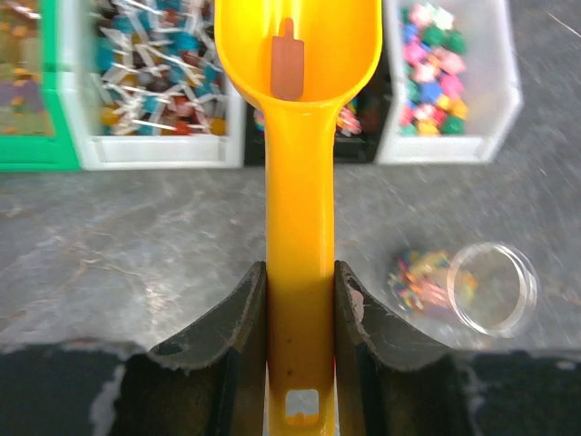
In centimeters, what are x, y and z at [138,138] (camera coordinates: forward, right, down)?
(30.1, -11.5, -6.0)

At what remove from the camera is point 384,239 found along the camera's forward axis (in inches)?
14.79

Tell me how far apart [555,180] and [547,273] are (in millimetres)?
105

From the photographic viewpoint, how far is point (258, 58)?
5.62 inches

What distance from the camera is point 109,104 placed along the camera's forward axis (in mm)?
317

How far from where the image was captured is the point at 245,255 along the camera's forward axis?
34.9 cm

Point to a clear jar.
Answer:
(492, 290)

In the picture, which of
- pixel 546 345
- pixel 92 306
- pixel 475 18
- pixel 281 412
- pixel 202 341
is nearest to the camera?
pixel 202 341

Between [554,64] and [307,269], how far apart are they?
0.484m

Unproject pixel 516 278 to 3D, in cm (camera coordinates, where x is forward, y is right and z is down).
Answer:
(27.3, 16.2, 4.3)

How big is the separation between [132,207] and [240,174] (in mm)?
95

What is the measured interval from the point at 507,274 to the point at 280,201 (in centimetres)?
22.1

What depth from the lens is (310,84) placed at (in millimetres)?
145

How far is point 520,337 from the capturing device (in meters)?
0.390

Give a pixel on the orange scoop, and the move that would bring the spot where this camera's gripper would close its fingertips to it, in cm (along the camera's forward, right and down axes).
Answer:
[300,136], offset (-2.3, -0.1, -4.5)

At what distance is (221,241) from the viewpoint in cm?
34.6

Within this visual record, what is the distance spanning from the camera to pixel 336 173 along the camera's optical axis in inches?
14.75

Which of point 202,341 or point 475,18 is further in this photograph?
point 475,18

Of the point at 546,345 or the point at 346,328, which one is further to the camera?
the point at 546,345
